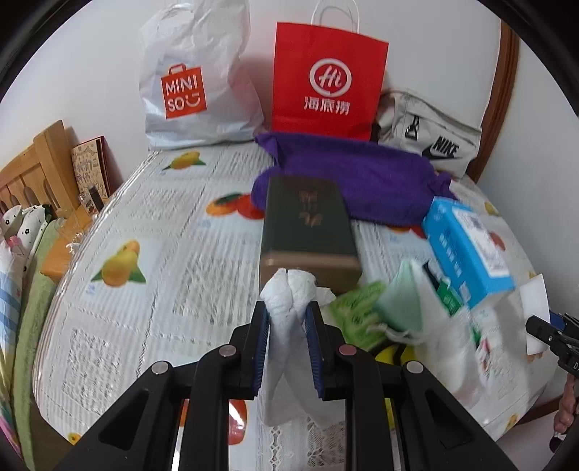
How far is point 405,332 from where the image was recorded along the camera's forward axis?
0.481 ft

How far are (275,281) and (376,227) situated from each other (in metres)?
0.206

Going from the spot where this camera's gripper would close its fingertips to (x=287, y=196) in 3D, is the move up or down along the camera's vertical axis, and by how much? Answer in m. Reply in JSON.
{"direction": "up", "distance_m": 0.087}

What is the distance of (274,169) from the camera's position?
276 millimetres

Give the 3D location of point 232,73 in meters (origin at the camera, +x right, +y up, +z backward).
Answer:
(-0.092, 0.304, -0.280)

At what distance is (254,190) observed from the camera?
27.0 centimetres

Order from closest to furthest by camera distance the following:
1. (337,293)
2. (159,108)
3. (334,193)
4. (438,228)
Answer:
1. (337,293)
2. (334,193)
3. (438,228)
4. (159,108)

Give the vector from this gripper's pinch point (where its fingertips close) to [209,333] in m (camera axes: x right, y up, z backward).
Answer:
(-0.066, -0.036, -0.045)

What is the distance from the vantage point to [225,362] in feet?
0.225

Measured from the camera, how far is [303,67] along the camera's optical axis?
324mm

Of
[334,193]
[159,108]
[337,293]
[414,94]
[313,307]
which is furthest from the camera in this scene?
[414,94]

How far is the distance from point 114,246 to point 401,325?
326 millimetres

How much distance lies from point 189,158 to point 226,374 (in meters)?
0.400

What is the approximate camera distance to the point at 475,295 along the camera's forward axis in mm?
177

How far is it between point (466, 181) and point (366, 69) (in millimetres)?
441

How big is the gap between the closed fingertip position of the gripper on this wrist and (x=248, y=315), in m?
0.073

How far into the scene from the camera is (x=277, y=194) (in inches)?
8.24

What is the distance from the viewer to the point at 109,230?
9.39 inches

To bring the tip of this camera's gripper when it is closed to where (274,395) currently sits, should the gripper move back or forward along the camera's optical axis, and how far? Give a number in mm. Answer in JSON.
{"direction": "back", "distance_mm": 25}

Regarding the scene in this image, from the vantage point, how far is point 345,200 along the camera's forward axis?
26.0 centimetres

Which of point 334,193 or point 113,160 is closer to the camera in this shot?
point 334,193

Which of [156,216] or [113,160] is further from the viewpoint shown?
[113,160]

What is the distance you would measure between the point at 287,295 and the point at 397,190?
1.059ft

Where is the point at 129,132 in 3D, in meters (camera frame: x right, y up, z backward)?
(-0.473, 0.360, -0.477)

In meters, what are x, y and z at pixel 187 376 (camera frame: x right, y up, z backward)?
(-0.036, -0.046, -0.066)

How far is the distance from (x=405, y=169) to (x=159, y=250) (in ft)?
1.550

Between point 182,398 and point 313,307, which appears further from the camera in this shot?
point 313,307
